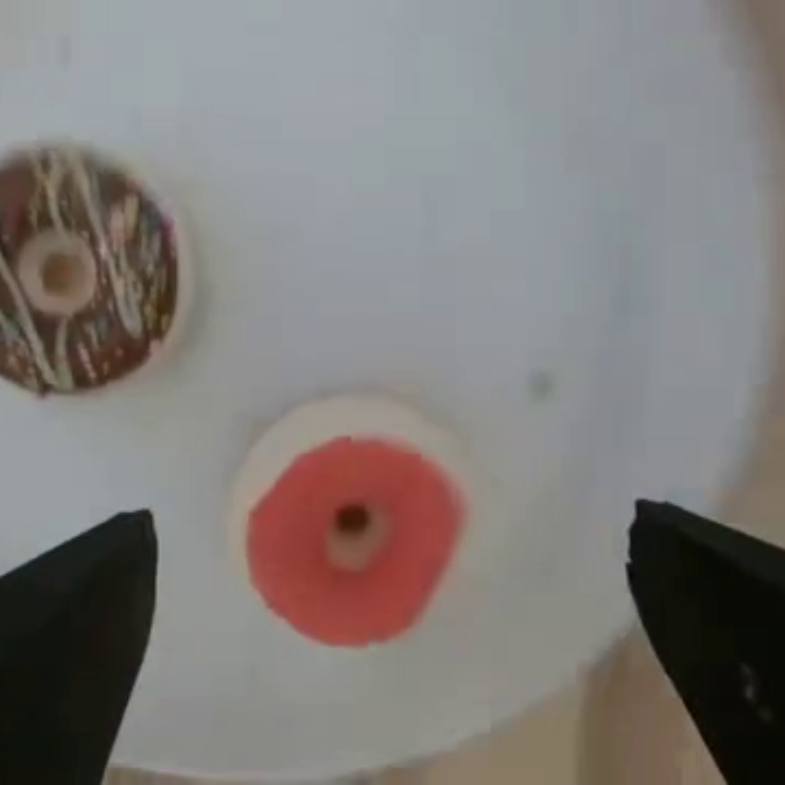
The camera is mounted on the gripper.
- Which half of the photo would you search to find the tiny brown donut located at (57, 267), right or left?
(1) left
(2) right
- (1)
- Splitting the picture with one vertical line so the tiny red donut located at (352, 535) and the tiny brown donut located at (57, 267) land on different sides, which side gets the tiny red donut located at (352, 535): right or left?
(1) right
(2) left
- (1)
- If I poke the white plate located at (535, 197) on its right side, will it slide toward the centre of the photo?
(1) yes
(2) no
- (1)
